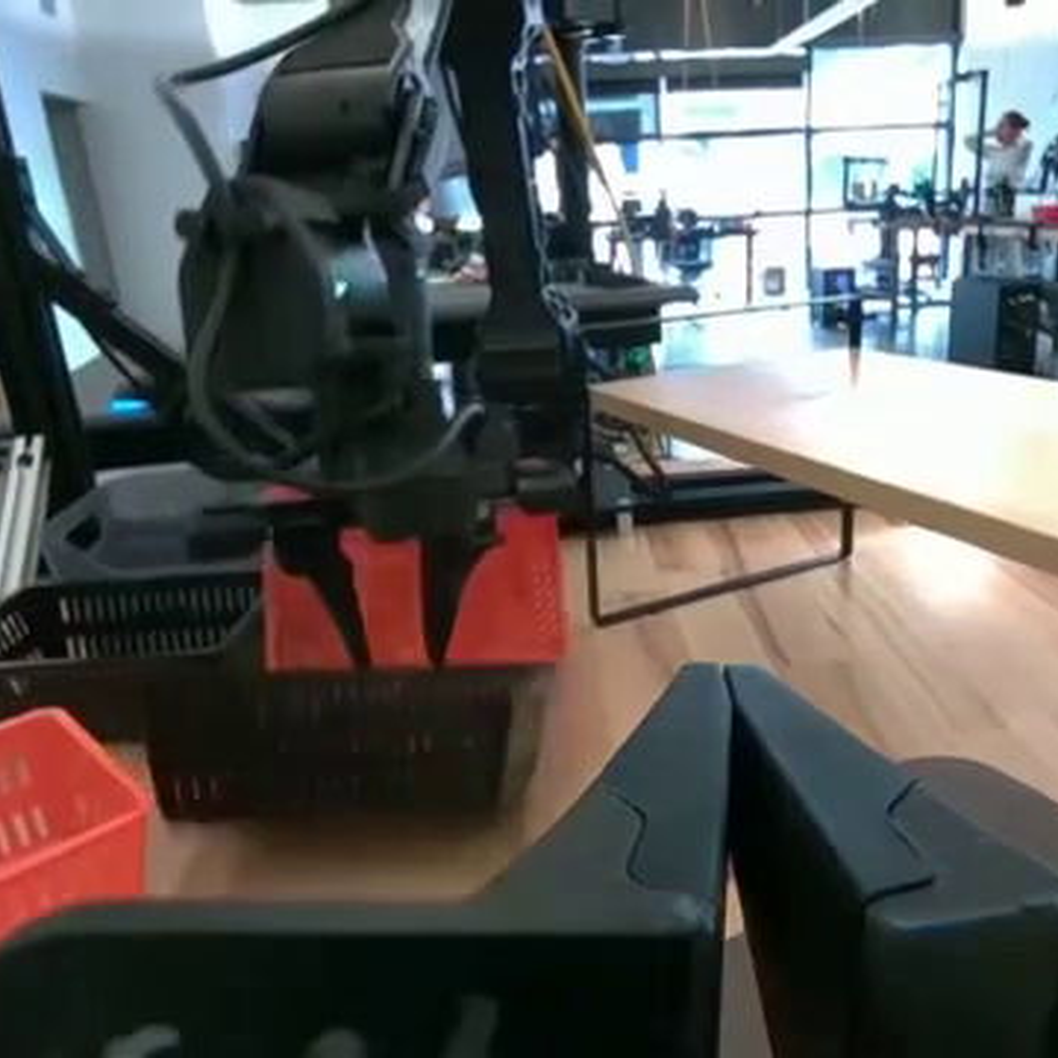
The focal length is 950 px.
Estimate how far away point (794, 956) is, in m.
0.07
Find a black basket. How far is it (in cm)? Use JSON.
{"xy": [274, 745], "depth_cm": 41.1}
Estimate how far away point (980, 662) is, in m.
0.52
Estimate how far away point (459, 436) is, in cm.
39.5
